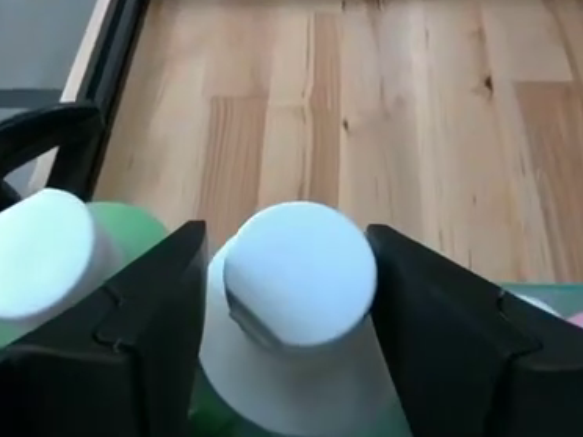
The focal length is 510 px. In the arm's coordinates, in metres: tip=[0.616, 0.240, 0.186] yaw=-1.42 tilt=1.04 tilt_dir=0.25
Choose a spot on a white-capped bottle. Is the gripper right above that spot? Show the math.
White-capped bottle: pixel (293, 274)
Going straight down, the gripper lands at: (288, 256)
Gap right in the picture ≈ 0.002 m
Gap up in the picture ≈ -0.011 m
Picture right, in the arm's axes = (cos(yaw), sin(yaw)) = (cos(-1.42), sin(-1.42)) = (0.150, -0.989)
Picture up, in the arm's axes = (-sin(yaw), cos(yaw)) = (0.989, 0.150)
Move = gap right × picture right + gap up × picture up = 0.002 × (0.150, -0.989) + (-0.011) × (0.989, 0.150) = (-0.011, -0.004) m
Goal = tip + move = (0.616, 0.240) + (-0.011, -0.004) = (0.605, 0.236) m
Length of the move = √((-0.011)² + (-0.004)²) = 0.012 m
Lined up (within 0.02 m)? 0.012 < 0.02, so yes
